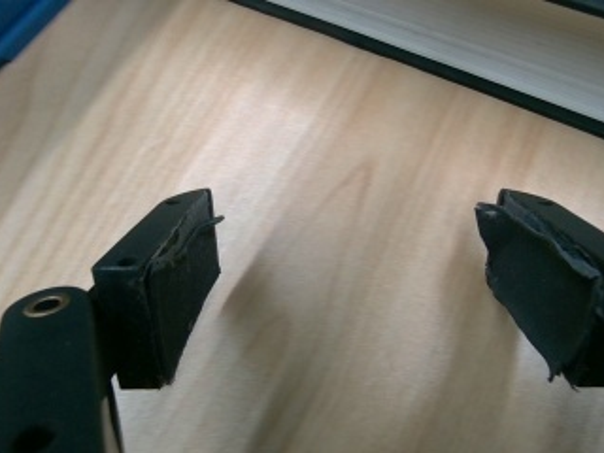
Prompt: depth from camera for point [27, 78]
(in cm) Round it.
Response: 15

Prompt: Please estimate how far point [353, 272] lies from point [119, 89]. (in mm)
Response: 101

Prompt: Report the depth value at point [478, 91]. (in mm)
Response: 124

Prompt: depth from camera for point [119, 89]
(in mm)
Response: 142

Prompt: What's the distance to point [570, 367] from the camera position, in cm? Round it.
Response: 7

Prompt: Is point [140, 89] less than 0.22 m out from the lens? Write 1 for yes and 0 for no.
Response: 1

